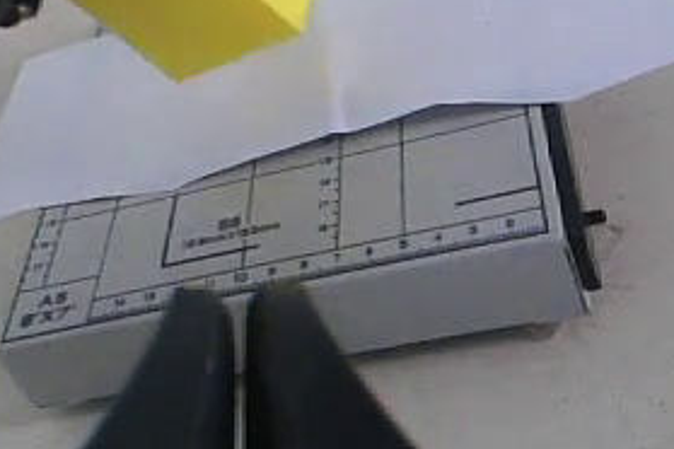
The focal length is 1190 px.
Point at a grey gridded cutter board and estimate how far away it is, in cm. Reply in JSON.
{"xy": [421, 223], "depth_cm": 33.9}
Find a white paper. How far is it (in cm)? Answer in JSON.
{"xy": [549, 6], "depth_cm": 39.5}
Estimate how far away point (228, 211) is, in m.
0.38
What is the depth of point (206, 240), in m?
0.37
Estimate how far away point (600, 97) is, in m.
0.41
